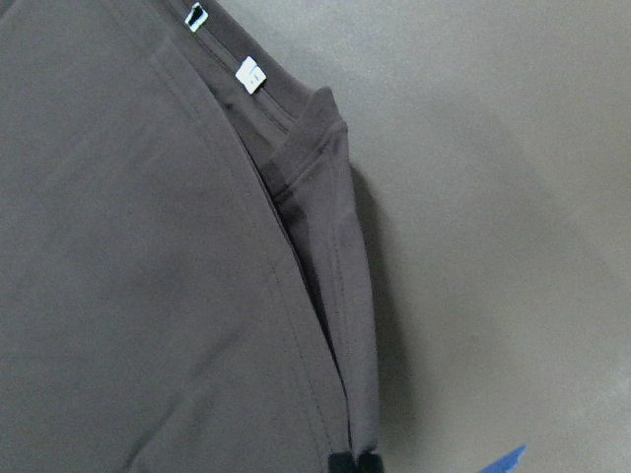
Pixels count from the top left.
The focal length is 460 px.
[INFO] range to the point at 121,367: 278 mm.
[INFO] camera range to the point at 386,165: 239 mm.
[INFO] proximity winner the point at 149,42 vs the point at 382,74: The point at 382,74.
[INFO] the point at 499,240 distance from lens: 226 mm.
